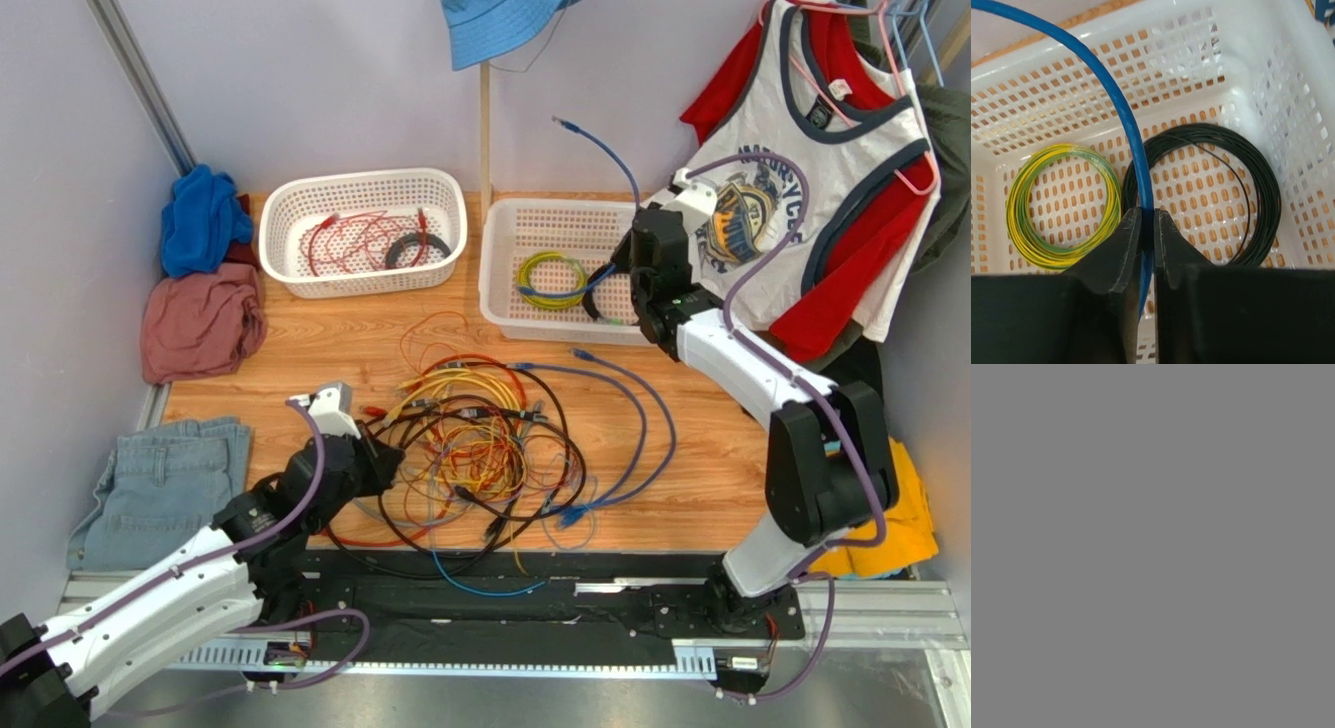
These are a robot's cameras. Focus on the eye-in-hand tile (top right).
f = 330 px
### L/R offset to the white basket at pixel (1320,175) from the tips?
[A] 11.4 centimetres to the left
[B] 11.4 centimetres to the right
B

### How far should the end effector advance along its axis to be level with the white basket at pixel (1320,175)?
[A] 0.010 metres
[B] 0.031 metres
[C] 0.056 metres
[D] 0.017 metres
C

